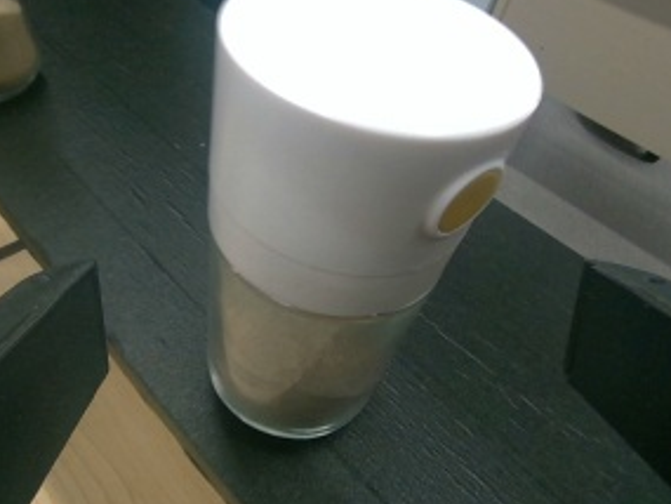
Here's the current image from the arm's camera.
Relative to the camera, is the spot at pixel (x=533, y=493) nearer than the jar at (x=347, y=210)? Yes or no?
No
Could you estimate how far the spot at pixel (x=507, y=483) is from the camera? Round it.
18cm
Depth estimate for the spot at pixel (x=50, y=76), please. Round it.
27cm
